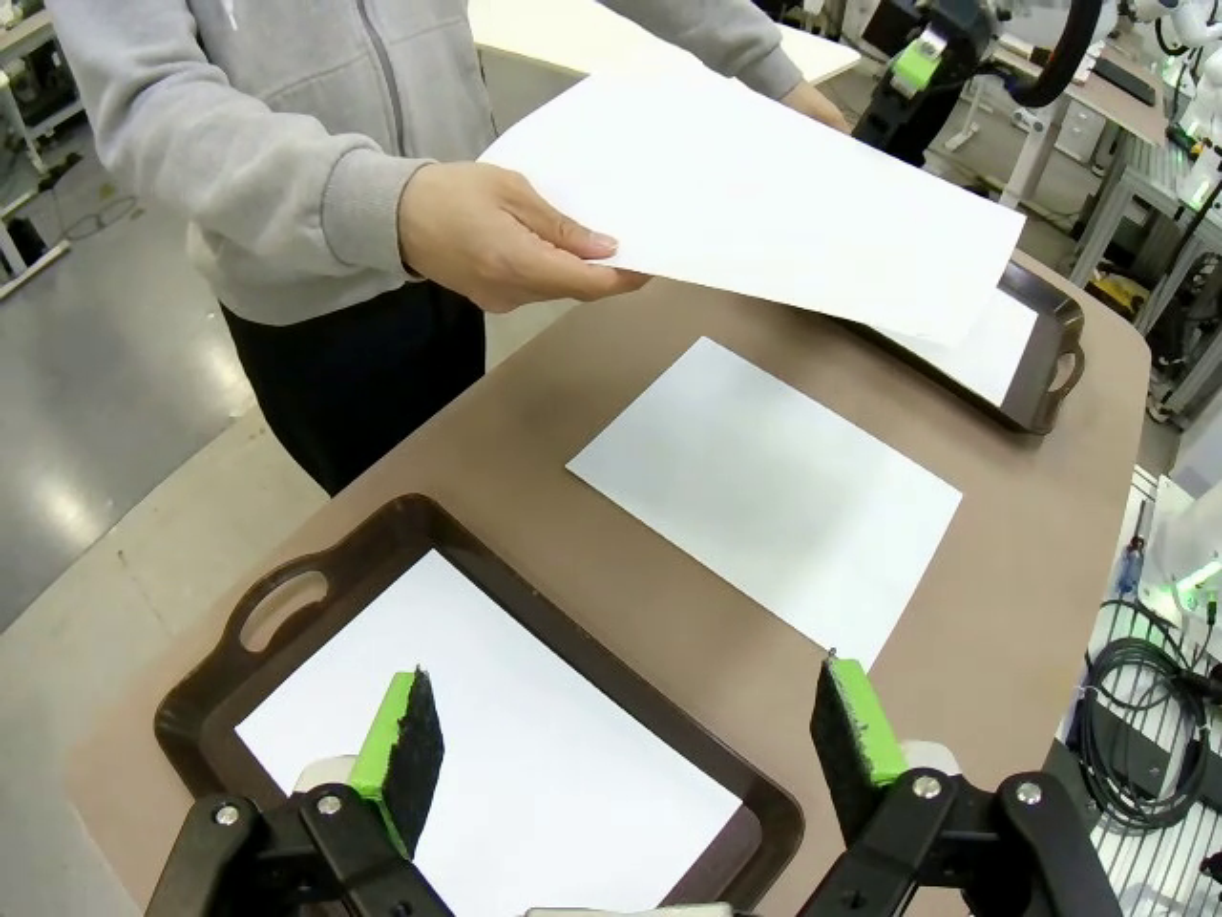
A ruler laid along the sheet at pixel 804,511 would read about 0.296 m.
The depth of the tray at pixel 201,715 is 0.435 m.
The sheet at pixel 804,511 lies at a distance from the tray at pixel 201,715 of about 0.513 m.
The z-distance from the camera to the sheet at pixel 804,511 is 0.566 m.
